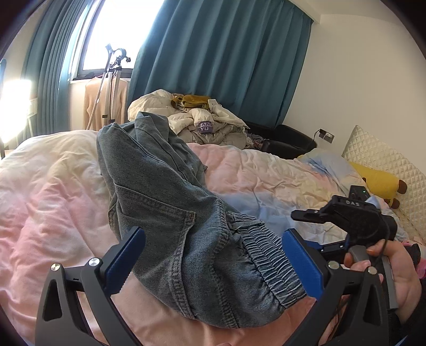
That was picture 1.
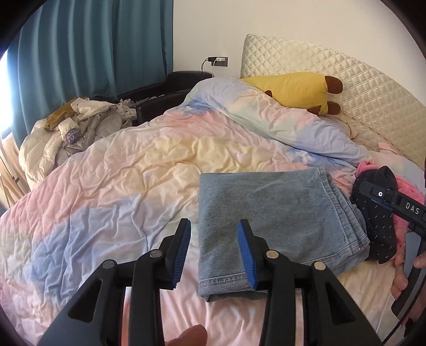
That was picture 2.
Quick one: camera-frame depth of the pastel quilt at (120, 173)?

41.5 cm

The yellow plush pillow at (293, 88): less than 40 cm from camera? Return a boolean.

false

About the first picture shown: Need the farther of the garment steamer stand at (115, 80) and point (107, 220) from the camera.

the garment steamer stand at (115, 80)

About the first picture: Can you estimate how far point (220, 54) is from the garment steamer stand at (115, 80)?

94.4 cm

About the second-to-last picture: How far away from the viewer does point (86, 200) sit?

24.0 cm

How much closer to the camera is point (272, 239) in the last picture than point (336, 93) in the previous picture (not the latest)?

83.4 cm

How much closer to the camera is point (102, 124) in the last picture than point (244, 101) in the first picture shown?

70.9 cm

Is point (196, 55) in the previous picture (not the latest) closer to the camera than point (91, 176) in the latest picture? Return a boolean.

false

